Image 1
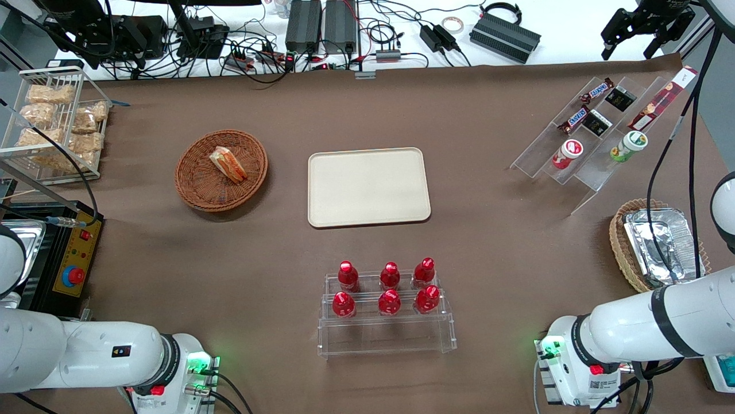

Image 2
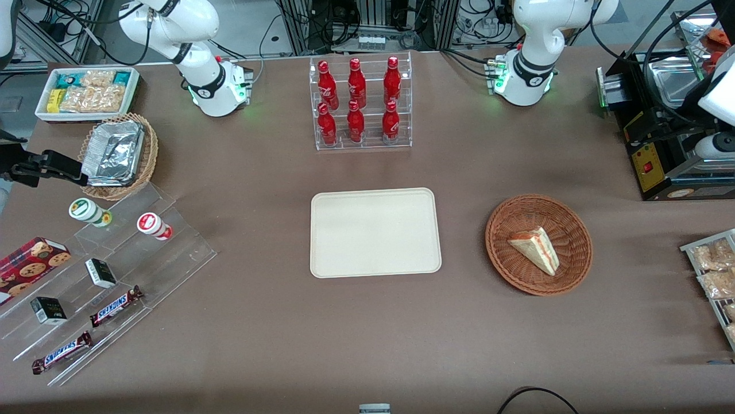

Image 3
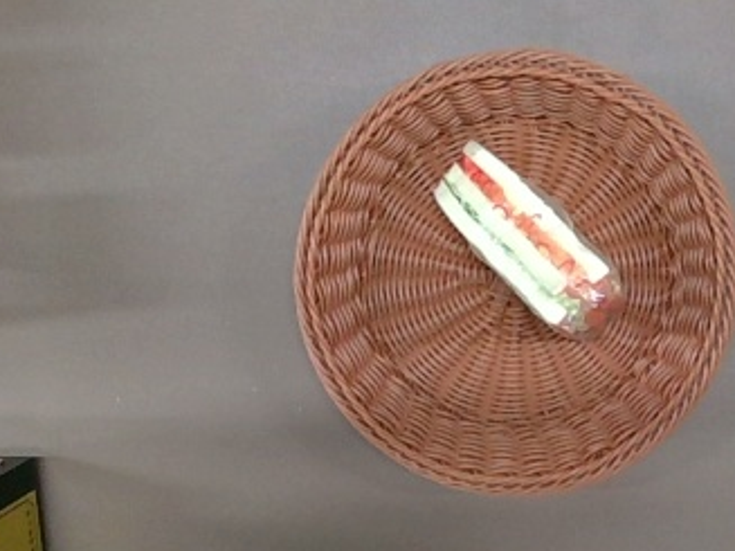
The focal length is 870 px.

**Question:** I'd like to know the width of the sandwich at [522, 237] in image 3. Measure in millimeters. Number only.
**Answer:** 51

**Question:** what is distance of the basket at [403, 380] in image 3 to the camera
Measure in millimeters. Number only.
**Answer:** 633

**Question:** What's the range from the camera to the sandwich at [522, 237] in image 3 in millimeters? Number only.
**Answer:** 526

